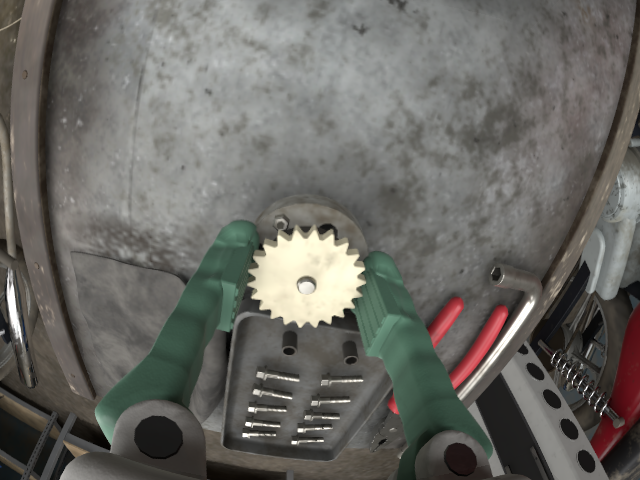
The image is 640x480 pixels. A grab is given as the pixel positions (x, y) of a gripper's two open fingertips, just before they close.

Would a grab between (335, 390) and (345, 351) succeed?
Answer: No

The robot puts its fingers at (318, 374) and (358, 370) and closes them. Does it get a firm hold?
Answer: No

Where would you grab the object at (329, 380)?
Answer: [[339, 384], [351, 361]]

